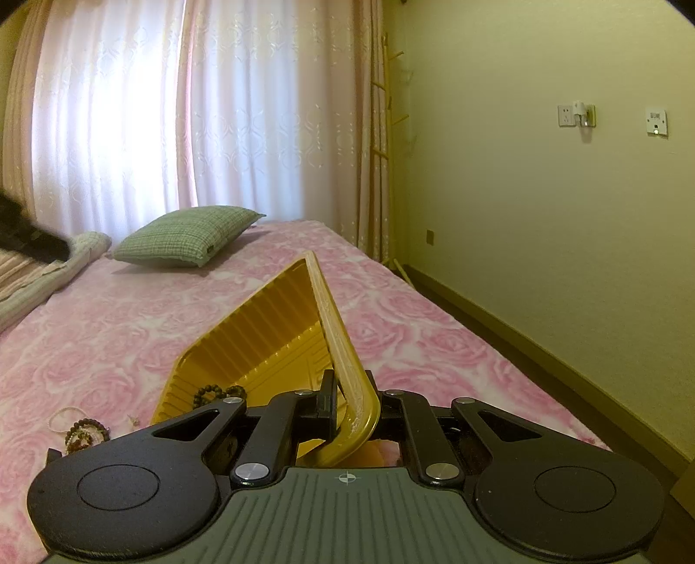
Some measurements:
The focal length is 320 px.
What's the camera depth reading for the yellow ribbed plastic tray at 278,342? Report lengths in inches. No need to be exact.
14 in.

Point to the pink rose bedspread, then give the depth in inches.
108,347, 17 in

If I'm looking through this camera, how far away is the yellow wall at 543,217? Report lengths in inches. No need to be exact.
44 in.

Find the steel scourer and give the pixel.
Steel scourer not visible.

